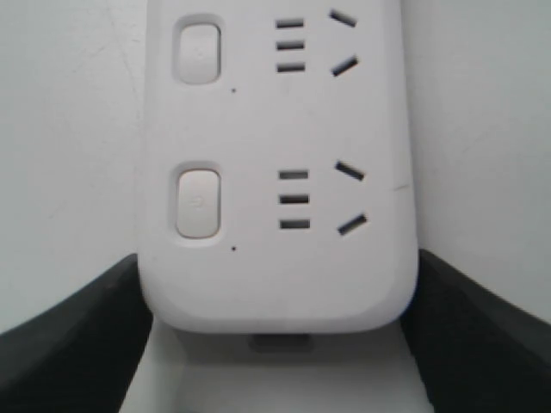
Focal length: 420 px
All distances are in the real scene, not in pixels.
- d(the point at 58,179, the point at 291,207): 0.089 m.
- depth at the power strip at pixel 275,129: 0.100 m.
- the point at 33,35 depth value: 0.152 m.
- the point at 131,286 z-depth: 0.096 m.
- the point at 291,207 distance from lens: 0.096 m.
